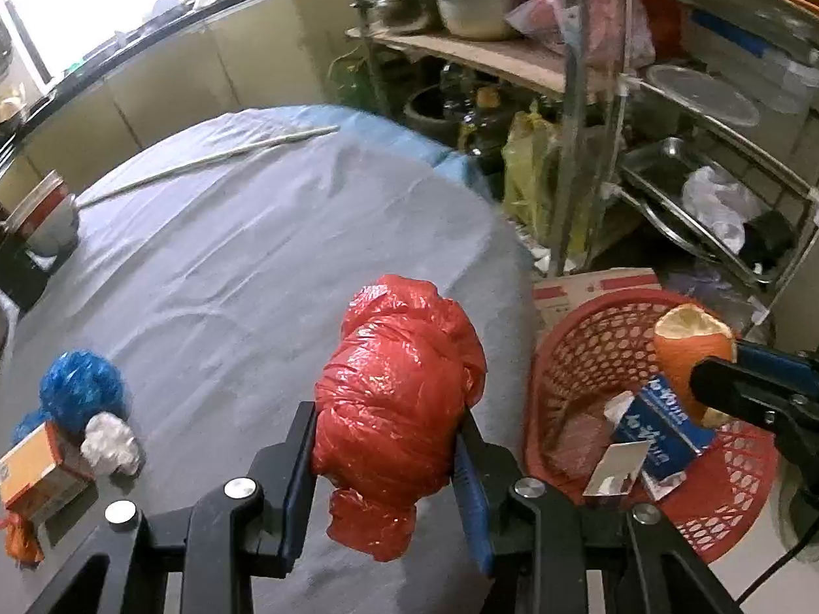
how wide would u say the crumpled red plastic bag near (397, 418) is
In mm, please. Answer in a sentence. Measured across, the crumpled red plastic bag near (397, 418) comes to 40 mm.
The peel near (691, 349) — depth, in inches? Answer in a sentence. Along the camera's viewing axis, the peel near (691, 349) is 4.9 in out.
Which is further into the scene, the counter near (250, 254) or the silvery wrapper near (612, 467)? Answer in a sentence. Comparing how far the counter near (250, 254) and the silvery wrapper near (612, 467) are from the camera, the farther is the counter.
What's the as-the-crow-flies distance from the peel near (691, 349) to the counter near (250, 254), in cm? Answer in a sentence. The real-world distance between the peel near (691, 349) and the counter near (250, 254) is approximately 34.1 cm.
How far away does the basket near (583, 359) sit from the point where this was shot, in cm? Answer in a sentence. The estimated depth of the basket near (583, 359) from the camera is 34.3 cm.
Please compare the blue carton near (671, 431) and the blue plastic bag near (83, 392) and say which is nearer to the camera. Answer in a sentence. In this photo, of the blue carton near (671, 431) and the blue plastic bag near (83, 392), the one closer to the camera is the blue plastic bag.
